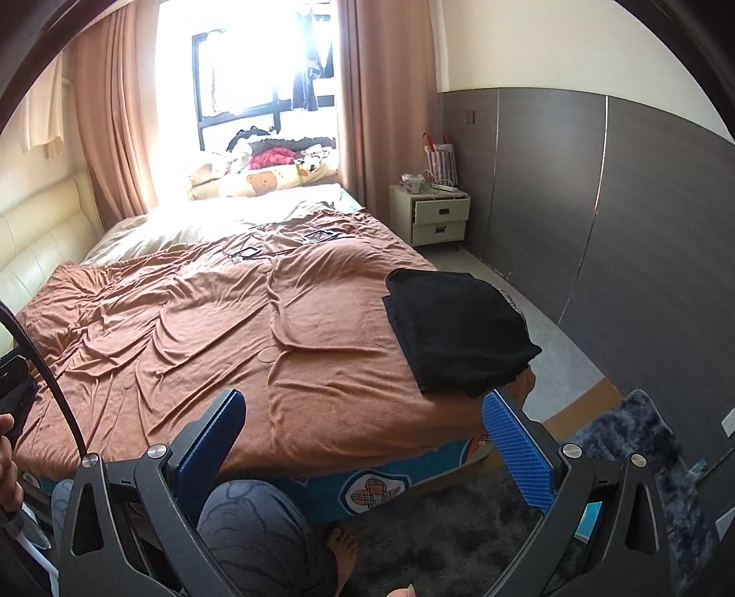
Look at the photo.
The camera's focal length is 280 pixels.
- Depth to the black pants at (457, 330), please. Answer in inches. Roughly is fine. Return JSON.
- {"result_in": 18}
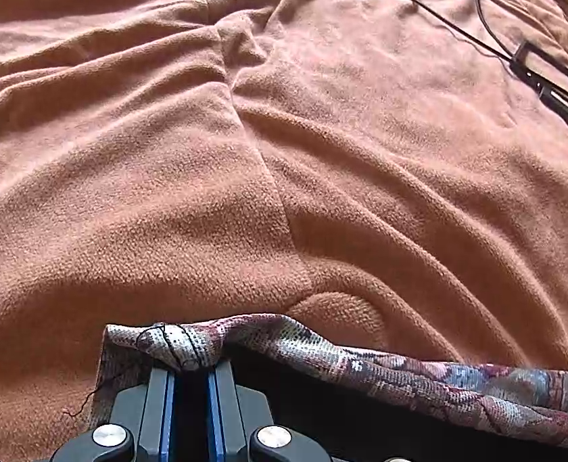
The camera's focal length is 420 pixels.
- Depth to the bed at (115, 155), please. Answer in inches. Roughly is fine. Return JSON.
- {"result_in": 8}
